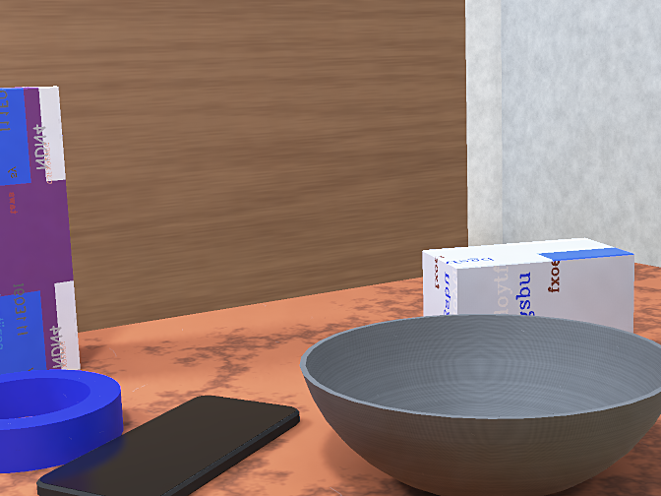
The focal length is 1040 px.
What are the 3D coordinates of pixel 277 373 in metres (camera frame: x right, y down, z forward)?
(-0.036, 0.085, 0.710)

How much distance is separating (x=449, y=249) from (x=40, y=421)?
1.000 feet

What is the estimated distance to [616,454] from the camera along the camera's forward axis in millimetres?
468

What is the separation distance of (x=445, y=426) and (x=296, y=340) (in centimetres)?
36.4

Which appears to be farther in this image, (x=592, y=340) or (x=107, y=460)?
(x=592, y=340)

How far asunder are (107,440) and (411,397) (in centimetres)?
17.2

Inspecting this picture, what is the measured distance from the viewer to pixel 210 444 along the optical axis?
1.824 feet

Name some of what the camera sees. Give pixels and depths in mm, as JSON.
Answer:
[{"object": "box", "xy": [7, 229], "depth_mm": 690}, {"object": "bowl", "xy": [490, 385], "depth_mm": 596}, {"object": "phone", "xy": [173, 450], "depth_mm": 549}]

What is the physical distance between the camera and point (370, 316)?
863 millimetres

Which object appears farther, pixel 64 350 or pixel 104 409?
pixel 64 350

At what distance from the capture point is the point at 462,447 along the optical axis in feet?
1.453

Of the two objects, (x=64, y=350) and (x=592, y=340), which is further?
(x=64, y=350)

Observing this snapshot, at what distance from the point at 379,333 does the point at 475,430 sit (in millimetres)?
164

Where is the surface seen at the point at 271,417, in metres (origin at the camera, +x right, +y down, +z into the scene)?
(-0.033, 0.097, 0.595)

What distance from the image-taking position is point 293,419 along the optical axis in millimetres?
600

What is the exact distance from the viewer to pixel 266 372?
713mm

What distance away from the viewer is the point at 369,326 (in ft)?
1.943

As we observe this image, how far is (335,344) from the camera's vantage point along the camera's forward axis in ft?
1.871
